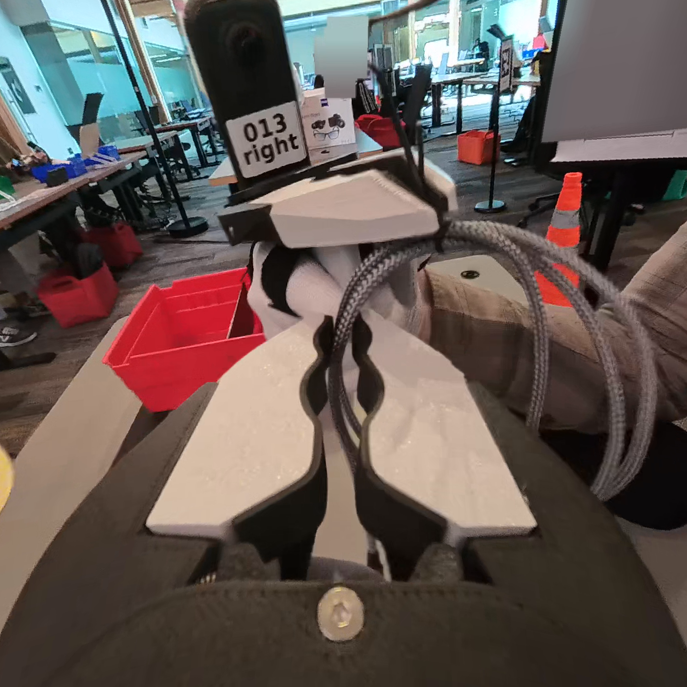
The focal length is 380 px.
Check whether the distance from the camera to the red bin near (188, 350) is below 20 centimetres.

no

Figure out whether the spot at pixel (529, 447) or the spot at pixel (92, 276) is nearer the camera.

the spot at pixel (529, 447)

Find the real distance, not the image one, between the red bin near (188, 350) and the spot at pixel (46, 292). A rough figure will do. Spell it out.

two hundred forty-five centimetres

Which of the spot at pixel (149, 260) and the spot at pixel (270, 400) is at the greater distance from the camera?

the spot at pixel (149, 260)

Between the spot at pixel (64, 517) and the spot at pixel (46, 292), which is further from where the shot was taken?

the spot at pixel (46, 292)

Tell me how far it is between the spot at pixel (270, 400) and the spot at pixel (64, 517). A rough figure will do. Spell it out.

forty-six centimetres

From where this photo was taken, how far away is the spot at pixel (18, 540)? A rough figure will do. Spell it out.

forty centimetres

